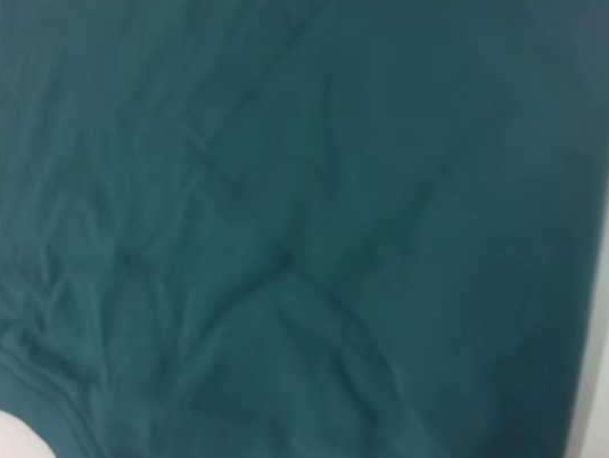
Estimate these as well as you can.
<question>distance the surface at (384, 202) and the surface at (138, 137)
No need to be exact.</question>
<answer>Around 0.12 m.</answer>
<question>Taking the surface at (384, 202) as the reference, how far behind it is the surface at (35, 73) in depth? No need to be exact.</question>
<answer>Just about 0.10 m.</answer>
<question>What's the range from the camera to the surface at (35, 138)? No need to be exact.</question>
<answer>The depth is 0.32 m.</answer>
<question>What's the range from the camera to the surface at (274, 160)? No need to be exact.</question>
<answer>It's 0.25 m away.</answer>
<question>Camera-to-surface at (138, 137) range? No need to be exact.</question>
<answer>0.29 m from the camera.</answer>
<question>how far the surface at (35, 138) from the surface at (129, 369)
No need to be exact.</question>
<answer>Just about 0.12 m.</answer>
